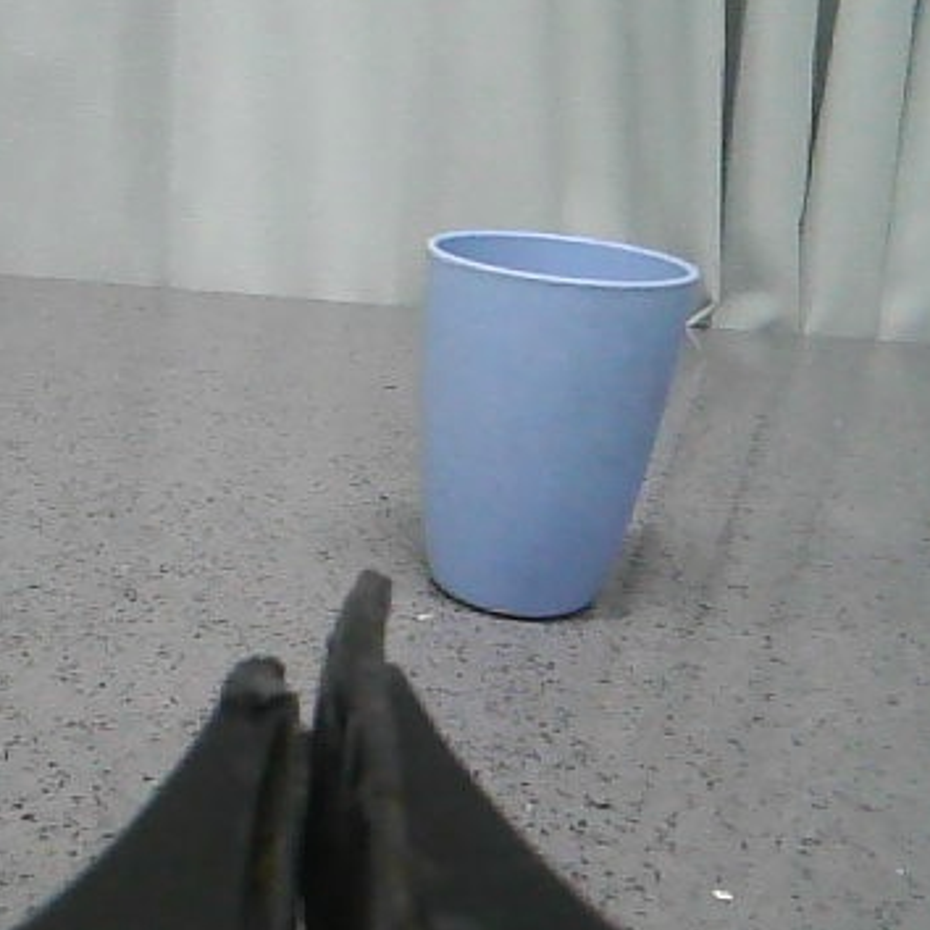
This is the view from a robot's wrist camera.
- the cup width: 6.7 centimeters
